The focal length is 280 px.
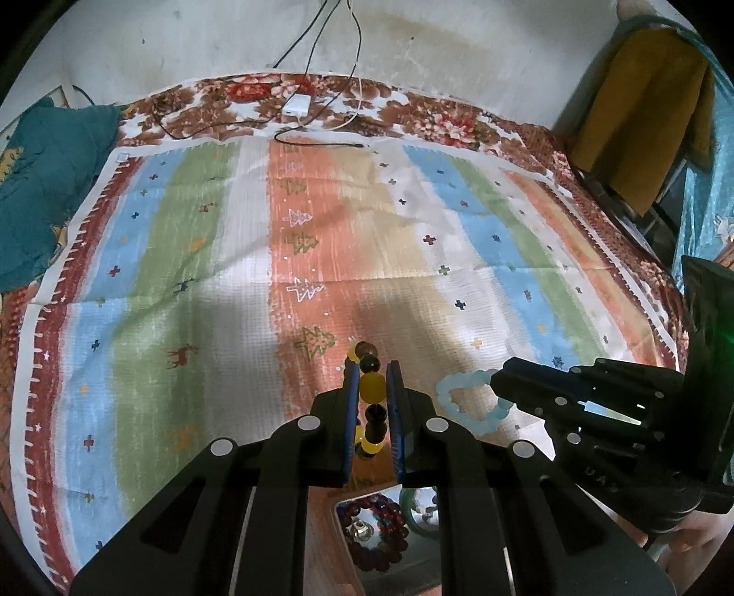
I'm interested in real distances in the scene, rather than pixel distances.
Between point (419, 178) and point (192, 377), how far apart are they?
0.519 metres

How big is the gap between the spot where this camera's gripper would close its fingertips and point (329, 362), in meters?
0.149

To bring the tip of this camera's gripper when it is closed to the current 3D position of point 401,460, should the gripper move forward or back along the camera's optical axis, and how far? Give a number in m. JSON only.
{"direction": "back", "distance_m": 0.063}

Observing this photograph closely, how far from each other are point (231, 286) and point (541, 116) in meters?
1.413

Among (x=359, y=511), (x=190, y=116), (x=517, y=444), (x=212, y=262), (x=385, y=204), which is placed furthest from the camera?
(x=190, y=116)

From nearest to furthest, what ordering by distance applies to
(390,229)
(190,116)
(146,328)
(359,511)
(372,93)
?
1. (359,511)
2. (146,328)
3. (390,229)
4. (190,116)
5. (372,93)

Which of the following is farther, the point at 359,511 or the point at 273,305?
the point at 273,305

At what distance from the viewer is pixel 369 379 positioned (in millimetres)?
118

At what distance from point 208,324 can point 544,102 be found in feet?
4.759

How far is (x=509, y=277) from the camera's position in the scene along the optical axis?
0.411m

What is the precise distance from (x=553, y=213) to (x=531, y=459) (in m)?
0.820

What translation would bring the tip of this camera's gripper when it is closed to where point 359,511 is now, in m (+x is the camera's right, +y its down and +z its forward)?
(-0.010, 0.143, 0.062)

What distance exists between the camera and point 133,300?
0.794ft

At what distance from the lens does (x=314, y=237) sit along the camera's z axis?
0.356m

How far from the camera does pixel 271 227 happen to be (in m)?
0.360

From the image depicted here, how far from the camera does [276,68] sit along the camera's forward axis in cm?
61.0

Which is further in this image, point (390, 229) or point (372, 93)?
point (372, 93)

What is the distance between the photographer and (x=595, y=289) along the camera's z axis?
1.619 feet

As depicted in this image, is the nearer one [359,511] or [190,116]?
[359,511]

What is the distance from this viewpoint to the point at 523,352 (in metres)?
0.333

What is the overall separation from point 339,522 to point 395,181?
1.734ft

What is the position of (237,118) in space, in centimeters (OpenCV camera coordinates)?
(-33.0, -45.3, 52.8)

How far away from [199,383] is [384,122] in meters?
0.743

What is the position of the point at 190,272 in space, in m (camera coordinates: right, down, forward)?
(-0.210, -0.035, 0.277)

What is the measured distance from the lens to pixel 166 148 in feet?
1.388

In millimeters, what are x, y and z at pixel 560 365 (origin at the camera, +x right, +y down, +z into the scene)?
(276, 91, 340)

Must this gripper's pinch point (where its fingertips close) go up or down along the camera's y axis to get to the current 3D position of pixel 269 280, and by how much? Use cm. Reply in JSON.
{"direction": "up", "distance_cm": 6.1}
